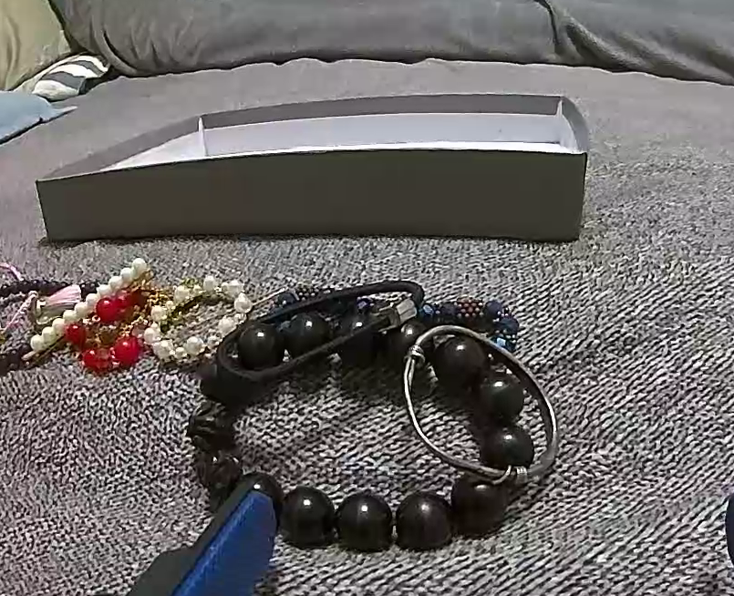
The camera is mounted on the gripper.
Please tell me whether the spot at (616, 488) or the spot at (594, 197) is farther from the camera. the spot at (594, 197)
The spot at (350, 85) — depth? 0.680 m
Next: the spot at (573, 593) or the spot at (331, 284), which is closer to the camera? the spot at (573, 593)
Which of the two, the spot at (494, 78) or the spot at (22, 340), is further from the camera? the spot at (494, 78)
